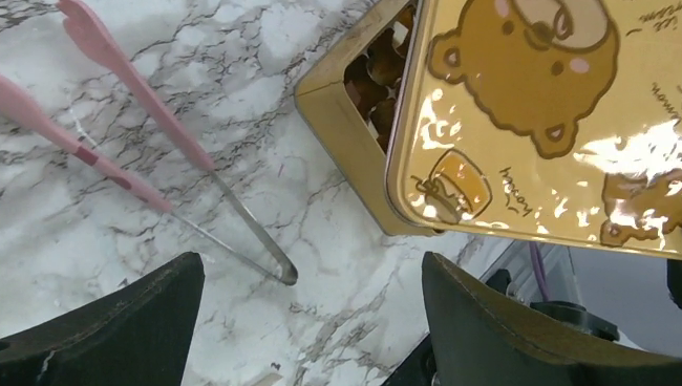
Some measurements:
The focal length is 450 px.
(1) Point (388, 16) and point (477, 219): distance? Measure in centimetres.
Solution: 25.8 centimetres
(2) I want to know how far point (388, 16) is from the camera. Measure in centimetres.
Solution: 39.5 centimetres
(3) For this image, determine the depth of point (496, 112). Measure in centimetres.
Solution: 19.1 centimetres
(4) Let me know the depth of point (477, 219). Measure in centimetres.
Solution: 19.5 centimetres
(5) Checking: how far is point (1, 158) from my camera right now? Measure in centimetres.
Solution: 24.1 centimetres
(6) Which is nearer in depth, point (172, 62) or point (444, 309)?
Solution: Point (444, 309)
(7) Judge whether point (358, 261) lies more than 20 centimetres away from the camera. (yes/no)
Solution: Yes
